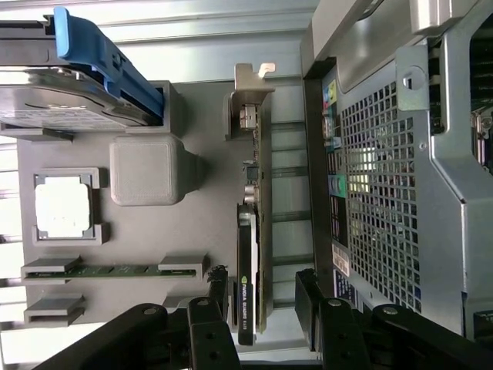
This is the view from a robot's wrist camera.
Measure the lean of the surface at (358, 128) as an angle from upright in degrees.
2
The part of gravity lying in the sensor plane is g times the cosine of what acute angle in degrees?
86
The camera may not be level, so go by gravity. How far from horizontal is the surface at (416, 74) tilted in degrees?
3
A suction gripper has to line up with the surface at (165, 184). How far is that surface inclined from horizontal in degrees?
3
